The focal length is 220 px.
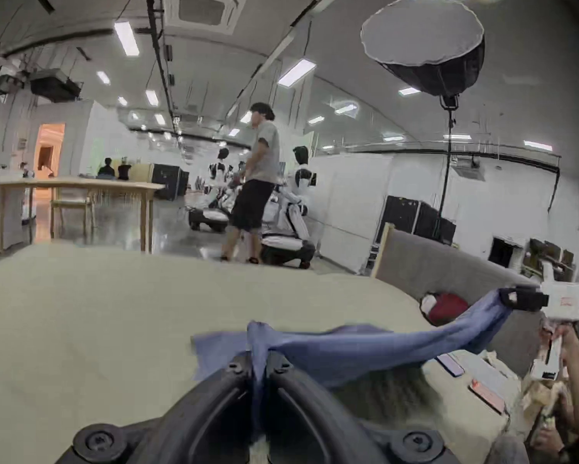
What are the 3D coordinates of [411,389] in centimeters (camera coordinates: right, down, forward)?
(31.6, 36.5, 39.2)

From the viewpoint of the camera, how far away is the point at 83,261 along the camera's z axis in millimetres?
580

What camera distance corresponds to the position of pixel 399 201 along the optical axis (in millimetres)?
4294

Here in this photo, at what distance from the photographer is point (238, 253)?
9.340ft

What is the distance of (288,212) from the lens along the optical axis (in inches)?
108.87

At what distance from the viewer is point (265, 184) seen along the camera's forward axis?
6.562 feet

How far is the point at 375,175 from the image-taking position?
2910mm

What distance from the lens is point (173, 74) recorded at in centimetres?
604.4

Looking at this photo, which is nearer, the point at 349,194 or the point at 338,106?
the point at 349,194

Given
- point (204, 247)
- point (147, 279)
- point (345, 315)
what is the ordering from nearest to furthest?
point (147, 279) < point (345, 315) < point (204, 247)

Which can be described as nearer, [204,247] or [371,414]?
[371,414]

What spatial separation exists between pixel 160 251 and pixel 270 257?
132.0 centimetres

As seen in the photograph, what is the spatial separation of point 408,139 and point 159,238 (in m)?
9.14

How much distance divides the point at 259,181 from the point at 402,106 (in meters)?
7.06

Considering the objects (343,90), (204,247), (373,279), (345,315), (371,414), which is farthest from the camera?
(343,90)

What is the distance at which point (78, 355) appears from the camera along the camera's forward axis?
0.23 metres

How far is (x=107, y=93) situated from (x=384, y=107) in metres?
9.91

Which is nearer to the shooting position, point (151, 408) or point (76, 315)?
point (151, 408)

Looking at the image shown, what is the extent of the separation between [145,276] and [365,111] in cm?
893.2

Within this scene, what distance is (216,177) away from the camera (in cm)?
352.5

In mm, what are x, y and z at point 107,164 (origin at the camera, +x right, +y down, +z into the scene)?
(-4719, -1984, 4322)

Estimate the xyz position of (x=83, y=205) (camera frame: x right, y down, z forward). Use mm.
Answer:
(-2467, -416, 1861)

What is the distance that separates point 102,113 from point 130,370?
26.231 feet
